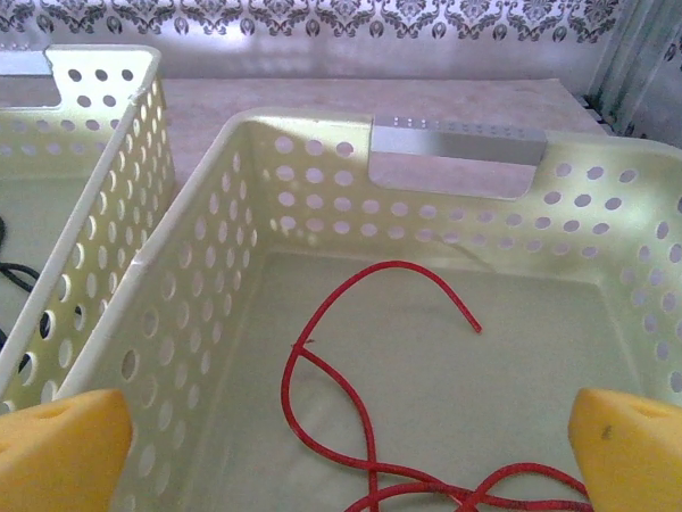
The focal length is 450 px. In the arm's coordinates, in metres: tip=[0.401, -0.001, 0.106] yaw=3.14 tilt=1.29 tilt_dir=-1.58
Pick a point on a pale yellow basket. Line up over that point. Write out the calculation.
Pale yellow basket: at (92, 226)
Spot straight below the gripper: below the image
Offset right in the image ≈ -0.097 m
Offset up in the image ≈ 0.084 m
Image right, in the arm's axes = (cos(yaw), sin(yaw)) = (cos(3.14), sin(3.14)) = (-1.000, 0.002)
Image up, in the arm's axes = (-sin(yaw), cos(yaw)) = (-0.002, -1.000)
Move = offset right · image right + offset up · image up = -0.097 · (-1.000, 0.002) + 0.084 · (-0.002, -1.000) = (0.097, -0.084) m
New position = tip + move = (0.401, -0.001) + (0.097, -0.084) = (0.498, -0.085) m
Distance to move = √(0.097² + (-0.084)²) = 0.128 m
Already lined up (within 0.02 m)? 0.128 ≥ 0.02, so no
